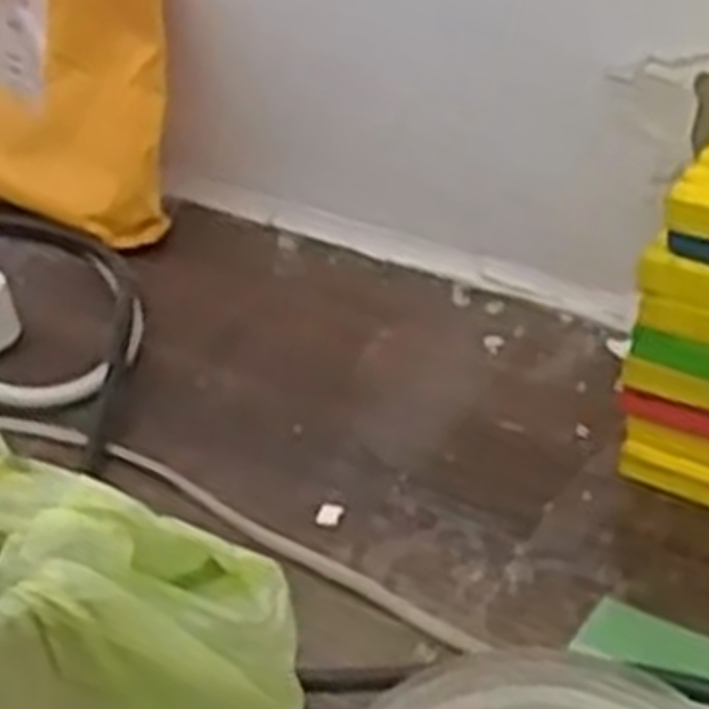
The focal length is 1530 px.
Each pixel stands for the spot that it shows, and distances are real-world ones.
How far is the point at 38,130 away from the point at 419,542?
0.27 m

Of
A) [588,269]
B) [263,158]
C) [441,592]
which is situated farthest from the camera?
[263,158]

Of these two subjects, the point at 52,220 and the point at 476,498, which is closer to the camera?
the point at 476,498

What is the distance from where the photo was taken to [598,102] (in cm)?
55.0

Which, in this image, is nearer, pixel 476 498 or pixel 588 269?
pixel 476 498

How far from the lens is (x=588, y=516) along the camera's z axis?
50.8cm

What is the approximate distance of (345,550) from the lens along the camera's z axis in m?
0.50

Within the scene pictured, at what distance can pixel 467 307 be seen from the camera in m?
0.60

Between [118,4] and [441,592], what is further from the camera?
[118,4]

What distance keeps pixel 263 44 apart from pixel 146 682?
1.037ft

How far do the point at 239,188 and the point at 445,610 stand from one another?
249 millimetres

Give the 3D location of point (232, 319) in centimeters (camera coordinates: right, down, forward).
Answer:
(-4.9, -1.4, 60.9)

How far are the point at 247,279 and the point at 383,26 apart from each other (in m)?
0.12

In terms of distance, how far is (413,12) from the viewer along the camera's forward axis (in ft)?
1.90

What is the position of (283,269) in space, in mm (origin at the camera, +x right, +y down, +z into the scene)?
(-29, -35, 635)

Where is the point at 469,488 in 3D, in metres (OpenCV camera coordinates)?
(0.038, 0.045, 0.520)

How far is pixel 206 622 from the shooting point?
383 millimetres

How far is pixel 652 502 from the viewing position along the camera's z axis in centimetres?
51.1

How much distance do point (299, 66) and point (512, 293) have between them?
0.407 ft

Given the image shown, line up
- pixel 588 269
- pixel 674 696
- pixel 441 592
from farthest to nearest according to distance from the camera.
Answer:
1. pixel 588 269
2. pixel 441 592
3. pixel 674 696

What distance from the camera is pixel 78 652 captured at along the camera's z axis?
365mm

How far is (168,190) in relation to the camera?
66.1cm

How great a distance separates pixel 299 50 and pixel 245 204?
0.08 metres
